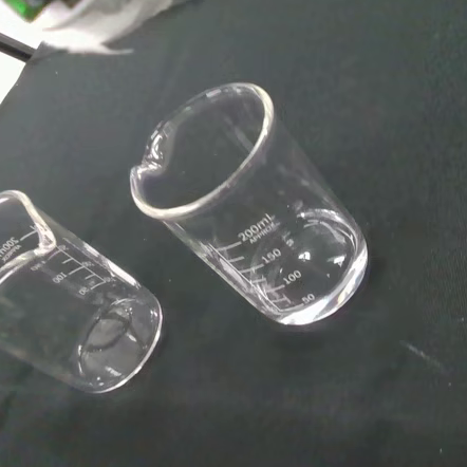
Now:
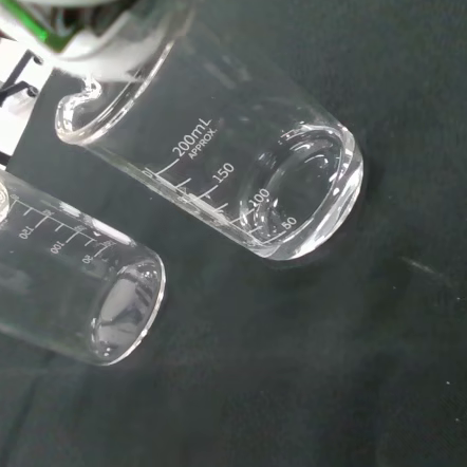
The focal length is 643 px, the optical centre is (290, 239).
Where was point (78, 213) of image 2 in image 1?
[97, 254]
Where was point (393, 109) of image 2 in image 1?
[394, 212]
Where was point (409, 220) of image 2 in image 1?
[407, 310]
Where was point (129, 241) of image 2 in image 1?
[134, 282]
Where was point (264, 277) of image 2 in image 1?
[268, 335]
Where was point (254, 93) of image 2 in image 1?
[305, 193]
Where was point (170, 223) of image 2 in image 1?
[166, 268]
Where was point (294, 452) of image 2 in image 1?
out of view
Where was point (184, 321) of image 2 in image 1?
[183, 363]
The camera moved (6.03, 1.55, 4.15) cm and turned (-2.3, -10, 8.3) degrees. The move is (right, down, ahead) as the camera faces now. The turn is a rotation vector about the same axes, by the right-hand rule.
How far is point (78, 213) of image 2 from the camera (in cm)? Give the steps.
Same point in image 1: (97, 254)
Lens distortion: small
With the camera's turn undone = (97, 254) rotated by (2.3, 10, -8.3) degrees = (216, 247)
Shift in x = 216 − 78 = 138 px
Pixels from centre = 216 − 290 = -74 px
Depth = (focal length × move right − pixels from centre × move ahead) / shift = (643 × 6.03 − (-74) × 4.15) / 138 = (3877.29 − (-307.1)) / 138 = 4184.39 / 138 = 30.3 cm
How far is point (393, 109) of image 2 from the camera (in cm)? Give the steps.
Same point in image 1: (394, 212)
Lens distortion: small
With the camera's turn undone = (394, 212) rotated by (2.3, 10, -8.3) degrees = (507, 160)
Shift in x = 507 − 393 = 114 px
Pixels from centre = 507 − 290 = 217 px
Depth = (focal length × move right − pixels from centre × move ahead) / shift = (643 × 6.03 − 217 × 4.15) / 114 = (3877.29 − 900.55) / 114 = 2976.74 / 114 = 26.1 cm
